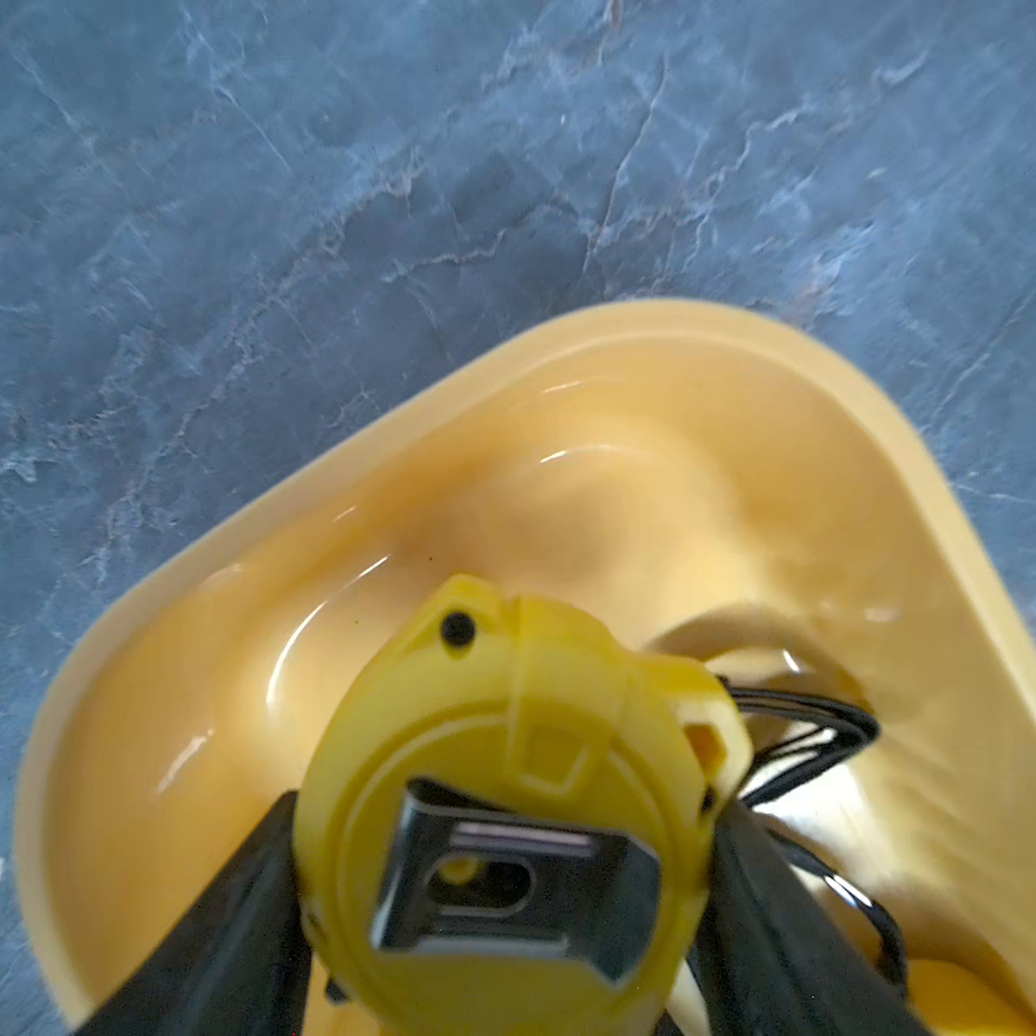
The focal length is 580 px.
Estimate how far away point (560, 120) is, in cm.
14.9
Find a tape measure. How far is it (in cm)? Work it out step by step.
Position in the image: (505, 699)
Edges: (309, 766), (709, 890)
Size in pixels = √((709 - 309)² + (890 - 766)²) = 419 px
Physical size ≈ 5.6 cm
Distance from the camera = focal length · physical size / size in pixels = 580 · 5.6 / 419 = 7.8 cm
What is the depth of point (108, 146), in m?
0.151
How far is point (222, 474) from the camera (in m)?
0.155
